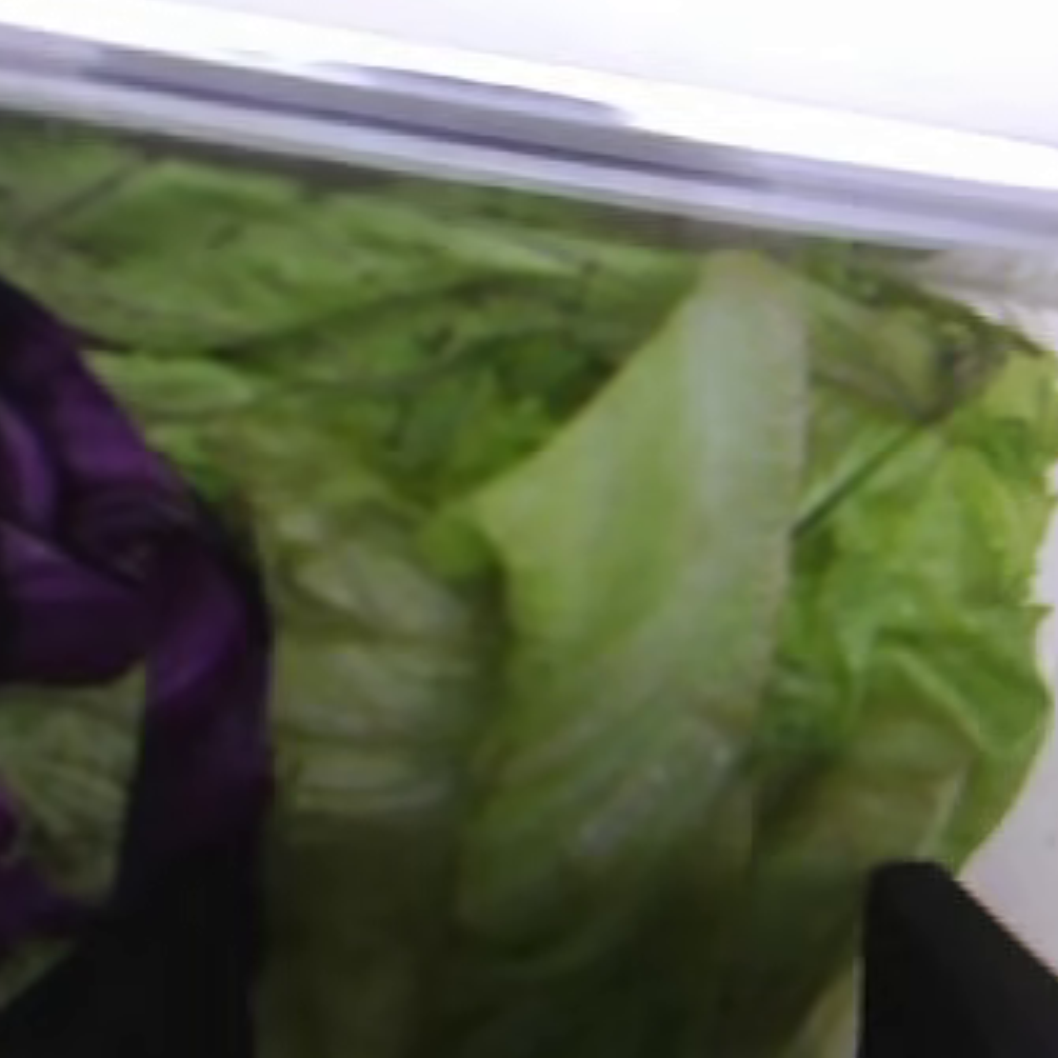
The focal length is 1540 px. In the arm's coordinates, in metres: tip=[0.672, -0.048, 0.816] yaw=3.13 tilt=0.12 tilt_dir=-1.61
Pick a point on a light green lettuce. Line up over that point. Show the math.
Light green lettuce: at (614, 639)
Going straight down, the gripper lands at: (555, 973)
Offset right in the picture ≈ 0.004 m
Offset up in the picture ≈ 0.029 m
Picture right, in the arm's axes = (cos(yaw), sin(yaw)) = (cos(3.13), sin(3.13)) = (-1.000, 0.012)
Picture up, in the arm's axes = (-sin(yaw), cos(yaw)) = (-0.012, -1.000)
Move = offset right * picture right + offset up * picture up = 0.004 * (-1.000, 0.012) + 0.029 * (-0.012, -1.000) = (-0.004, -0.029) m
Target = tip + move = (0.672, -0.048) + (-0.004, -0.029) = (0.668, -0.077) m
Length of the move = sqrt((-0.004)^2 + (-0.029)^2) = 0.029 m
Lined up to begin with (within 0.02 m)? 0.029 >= 0.02, so no
